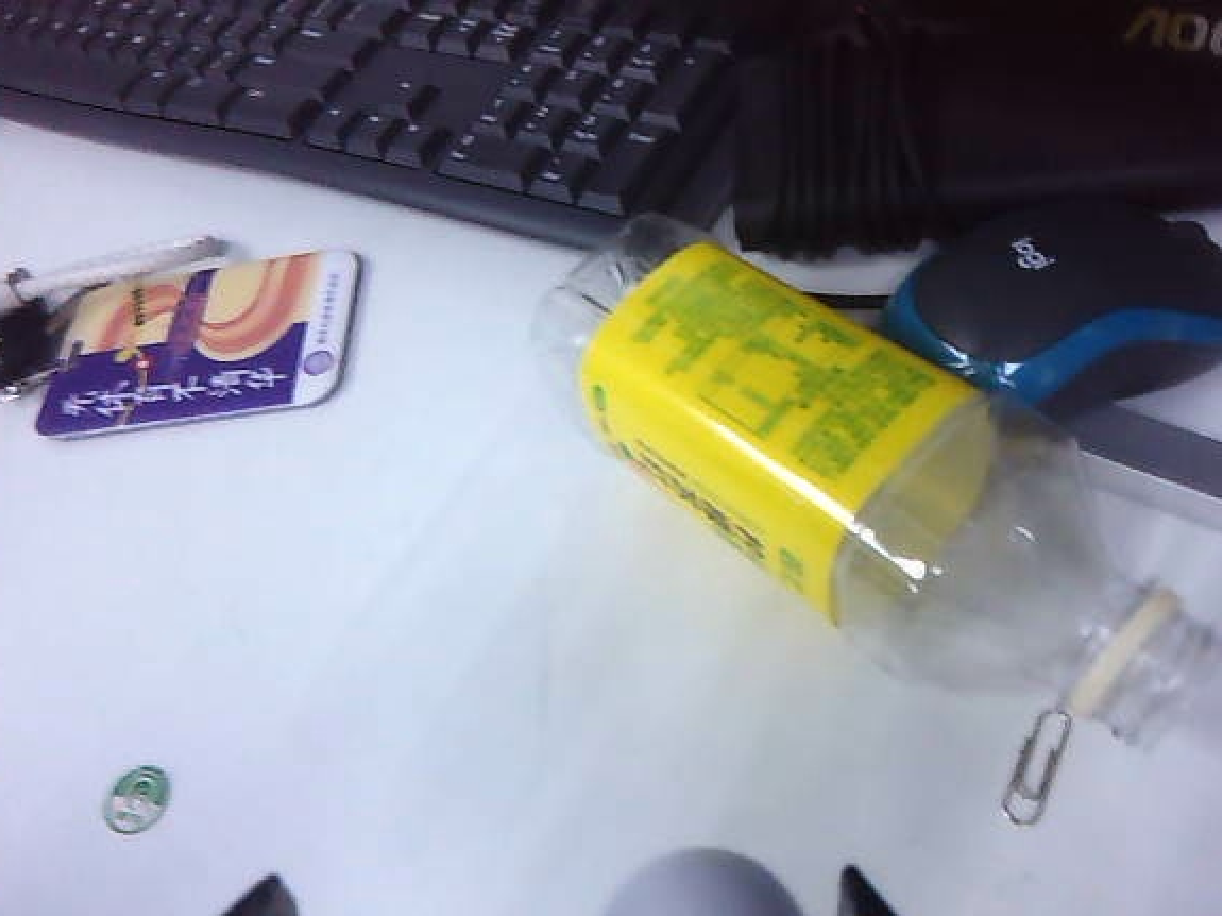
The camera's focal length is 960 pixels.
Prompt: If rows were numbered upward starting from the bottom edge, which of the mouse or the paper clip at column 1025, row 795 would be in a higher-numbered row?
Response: the mouse

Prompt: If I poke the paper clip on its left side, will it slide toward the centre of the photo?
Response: no

